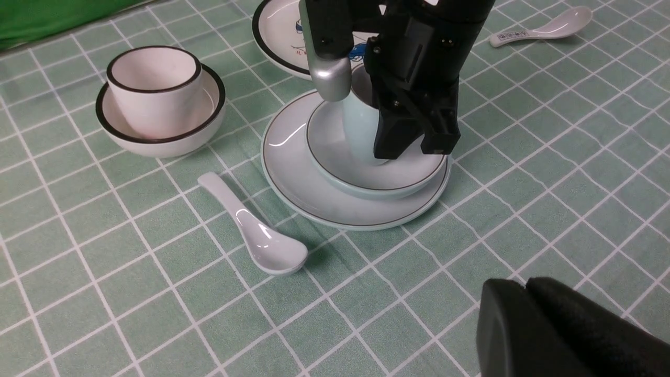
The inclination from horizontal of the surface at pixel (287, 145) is 16°.
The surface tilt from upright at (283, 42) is 87°.
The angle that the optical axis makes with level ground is 53°.
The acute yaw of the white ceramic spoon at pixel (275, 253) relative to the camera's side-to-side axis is 46°.
